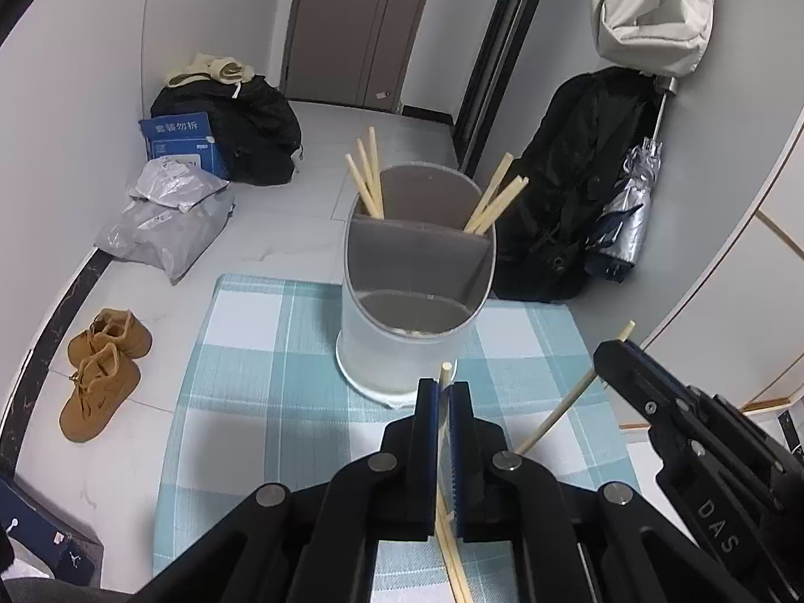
Assuming grippers parked at each side edge of the image and the closer one picks things up, will the right gripper pick up the black coat?
Answer: yes
To move the black coat off the picture by the shortest route, should it be slid right or left?
Answer: right
